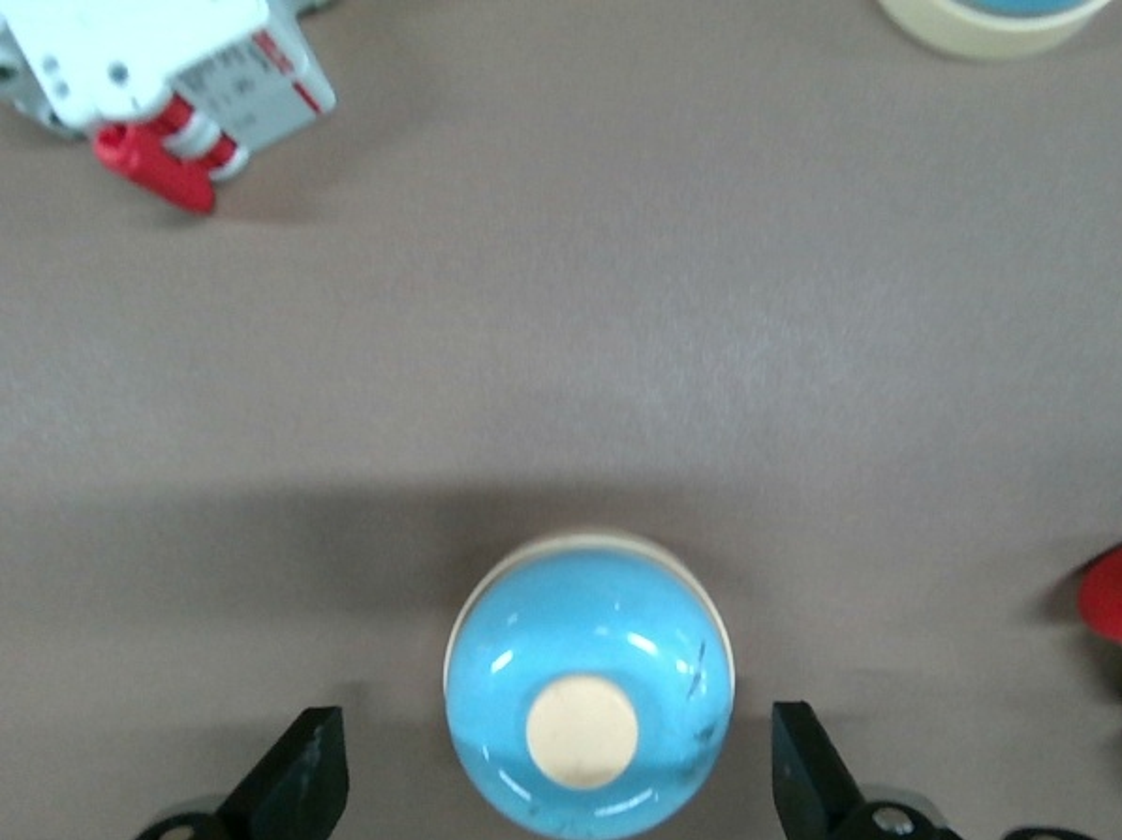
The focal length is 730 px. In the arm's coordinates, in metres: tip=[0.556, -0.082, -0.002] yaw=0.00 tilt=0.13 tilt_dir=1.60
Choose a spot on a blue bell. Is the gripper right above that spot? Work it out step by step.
Blue bell: at (585, 688)
Going straight down, the gripper lands at: (557, 718)
Offset right in the image ~ 0.007 m
Offset up in the image ~ 0.016 m
Image right, in the arm's axes = (cos(yaw), sin(yaw)) = (cos(0.00), sin(0.00)) = (1.000, 0.000)
Image up, in the arm's axes = (-sin(yaw), cos(yaw)) = (0.000, 1.000)
Move = offset right * image right + offset up * image up = 0.007 * (1.000, 0.000) + 0.016 * (0.000, 1.000) = (0.007, 0.016) m
Target = tip + move = (0.556, -0.082) + (0.007, 0.016) = (0.563, -0.066) m
Distance to move = sqrt(0.007**2 + 0.016**2) = 0.017 m
Lined up (within 0.02 m)? 0.017 < 0.02, so yes
